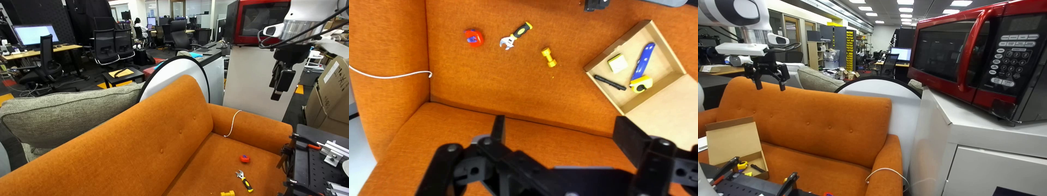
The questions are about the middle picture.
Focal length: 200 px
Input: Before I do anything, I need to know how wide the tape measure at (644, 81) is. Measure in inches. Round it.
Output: about 2 inches
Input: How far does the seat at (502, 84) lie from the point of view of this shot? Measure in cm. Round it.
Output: about 82 centimetres
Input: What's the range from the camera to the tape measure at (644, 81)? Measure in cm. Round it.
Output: about 72 centimetres
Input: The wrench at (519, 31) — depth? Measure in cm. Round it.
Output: about 70 centimetres
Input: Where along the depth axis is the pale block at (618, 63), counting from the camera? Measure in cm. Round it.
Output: about 71 centimetres
